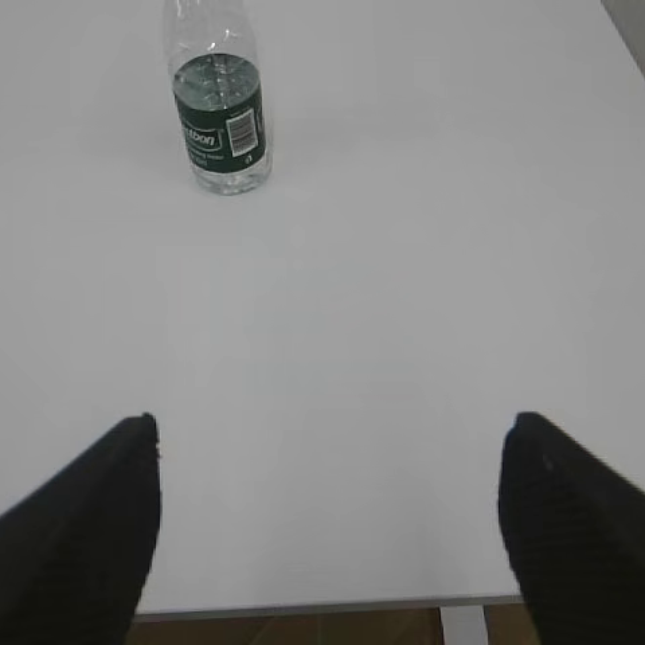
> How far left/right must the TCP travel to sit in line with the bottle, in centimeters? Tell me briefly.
Looks like 6.1 cm left.
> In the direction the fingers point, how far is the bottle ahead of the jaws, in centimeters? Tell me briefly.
Approximately 33.6 cm.
